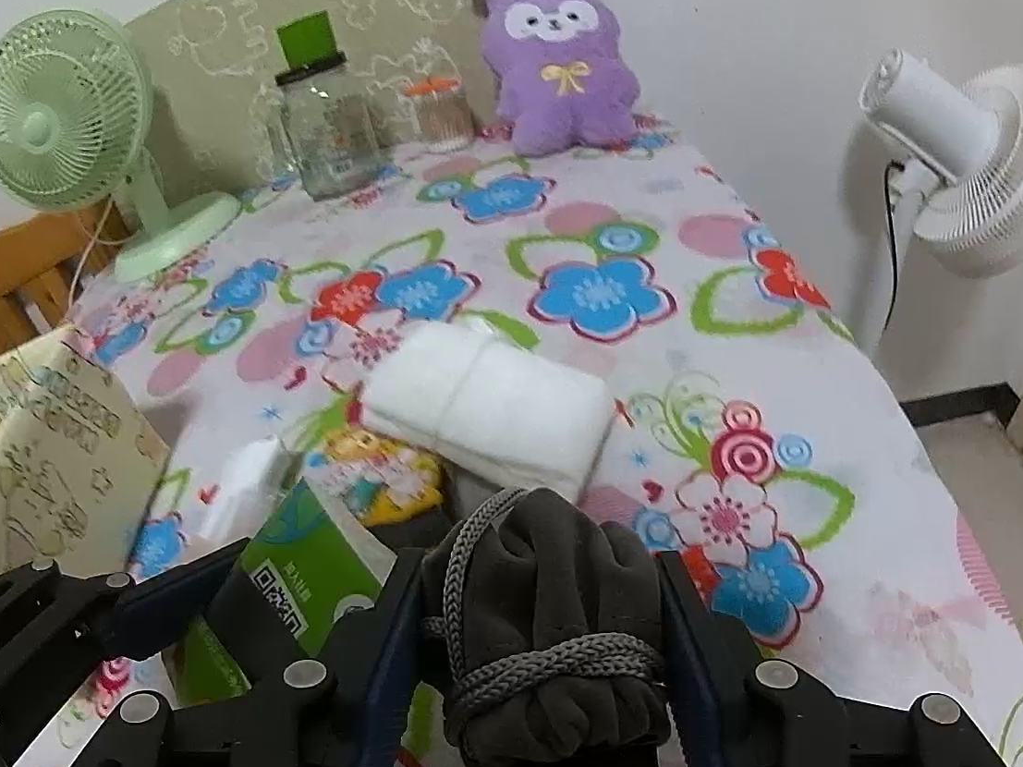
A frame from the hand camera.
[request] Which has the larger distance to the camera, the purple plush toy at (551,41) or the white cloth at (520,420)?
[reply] I think the purple plush toy.
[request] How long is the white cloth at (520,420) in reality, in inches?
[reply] My estimate is 3.5 in.
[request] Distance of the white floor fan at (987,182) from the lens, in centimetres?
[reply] The depth is 42.5 cm.
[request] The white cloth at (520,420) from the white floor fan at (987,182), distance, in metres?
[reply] approx 0.590 m
